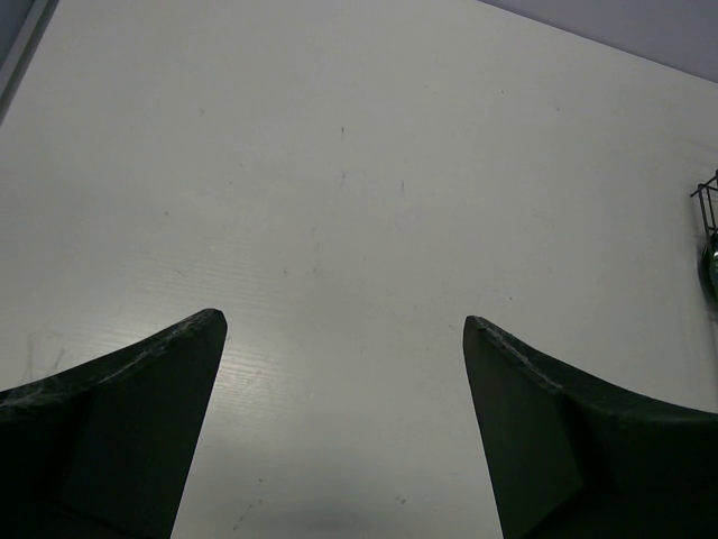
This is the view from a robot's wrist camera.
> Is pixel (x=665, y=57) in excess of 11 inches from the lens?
yep
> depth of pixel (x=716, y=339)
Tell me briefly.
Depth: 19.9 inches.
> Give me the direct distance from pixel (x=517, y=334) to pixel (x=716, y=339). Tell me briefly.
I get 10.4 inches.
